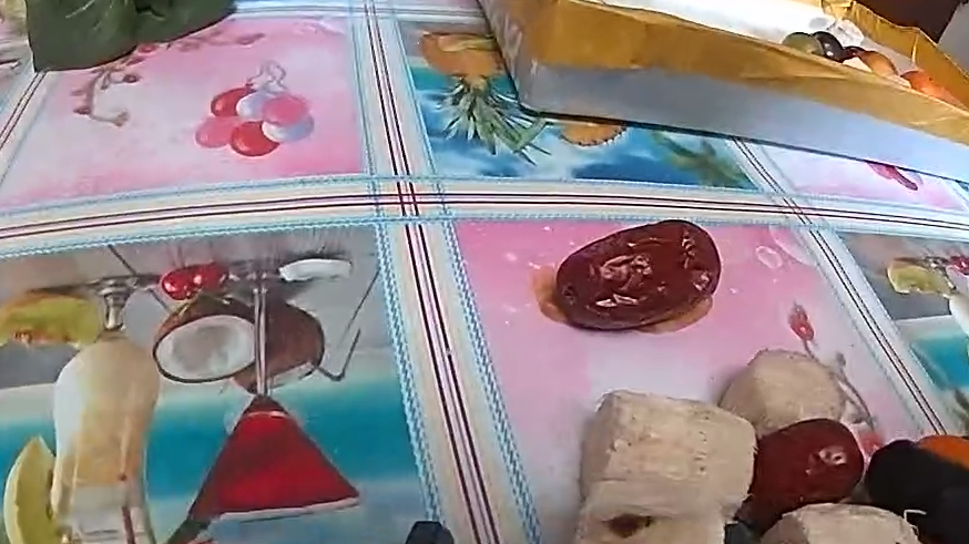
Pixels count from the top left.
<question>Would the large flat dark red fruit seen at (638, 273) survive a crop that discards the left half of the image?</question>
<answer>yes</answer>
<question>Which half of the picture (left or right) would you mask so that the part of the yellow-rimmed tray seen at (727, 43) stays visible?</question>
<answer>left</answer>
